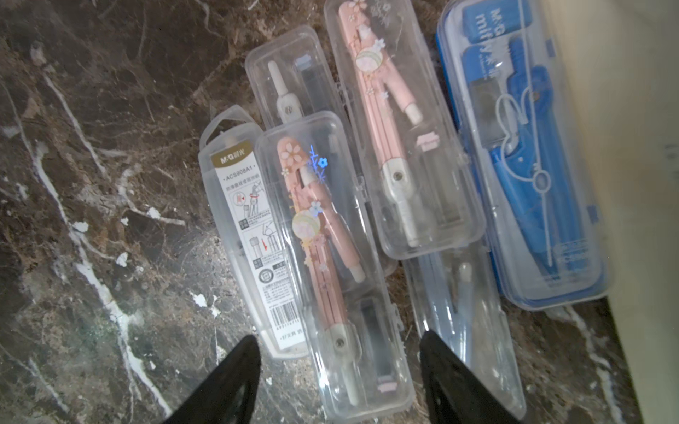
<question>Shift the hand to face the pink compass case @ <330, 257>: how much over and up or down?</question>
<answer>left 0.2 inches, then up 0.7 inches</answer>
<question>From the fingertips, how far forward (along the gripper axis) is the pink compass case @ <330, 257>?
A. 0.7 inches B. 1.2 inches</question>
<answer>B.</answer>
